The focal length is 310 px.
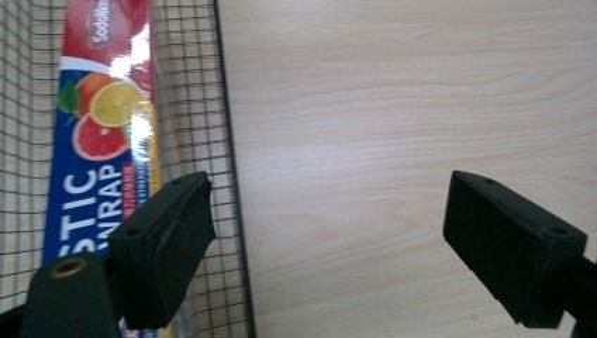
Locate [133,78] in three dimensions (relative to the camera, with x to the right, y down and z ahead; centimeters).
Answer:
(-9.4, -5.2, 17.3)

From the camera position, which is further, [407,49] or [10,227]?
[407,49]

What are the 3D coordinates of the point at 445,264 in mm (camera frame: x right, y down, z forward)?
(130, 84, 270)

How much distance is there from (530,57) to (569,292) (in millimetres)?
361

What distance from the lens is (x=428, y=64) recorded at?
0.306m

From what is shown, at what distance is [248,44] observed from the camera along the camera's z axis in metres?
0.277

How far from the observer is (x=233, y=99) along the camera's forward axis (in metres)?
0.265

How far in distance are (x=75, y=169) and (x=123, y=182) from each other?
25 millimetres

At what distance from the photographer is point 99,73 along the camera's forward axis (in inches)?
6.74

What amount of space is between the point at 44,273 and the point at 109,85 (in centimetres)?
14.2

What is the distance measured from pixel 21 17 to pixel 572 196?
0.523 meters

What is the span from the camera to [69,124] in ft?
0.519

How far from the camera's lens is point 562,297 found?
6.5 centimetres

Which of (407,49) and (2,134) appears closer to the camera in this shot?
(2,134)

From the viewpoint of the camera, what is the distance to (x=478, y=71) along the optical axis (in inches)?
12.39

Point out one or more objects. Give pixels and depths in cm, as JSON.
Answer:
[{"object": "plastic wrap box", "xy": [99, 133], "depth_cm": 15.8}]

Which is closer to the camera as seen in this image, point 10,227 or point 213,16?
point 10,227

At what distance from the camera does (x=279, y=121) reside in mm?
269
